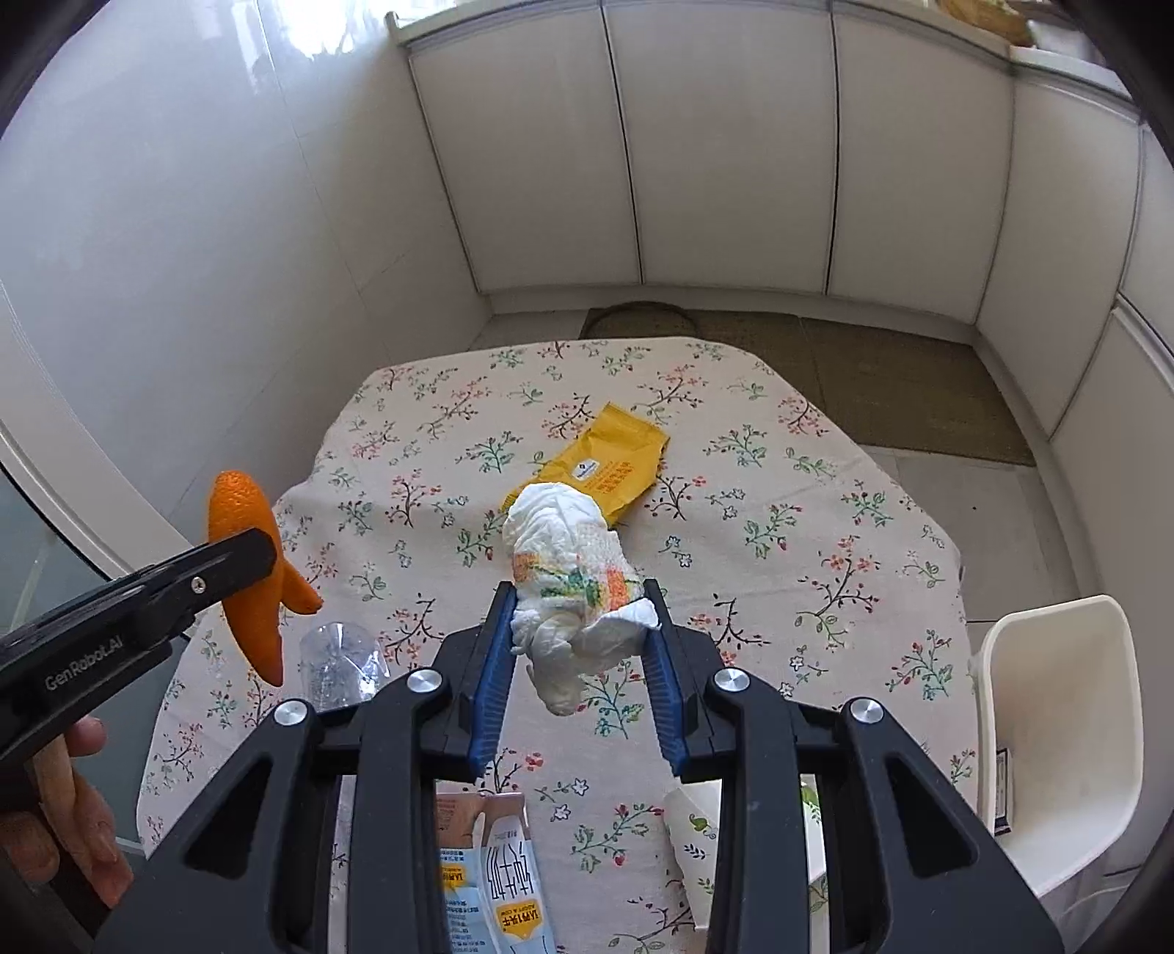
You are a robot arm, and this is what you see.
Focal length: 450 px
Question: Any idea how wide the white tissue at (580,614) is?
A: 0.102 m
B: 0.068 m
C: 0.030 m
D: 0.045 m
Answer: C

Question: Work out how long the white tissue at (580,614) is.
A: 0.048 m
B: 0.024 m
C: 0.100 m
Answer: A

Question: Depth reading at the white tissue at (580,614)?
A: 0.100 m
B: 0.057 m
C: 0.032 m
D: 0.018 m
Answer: A

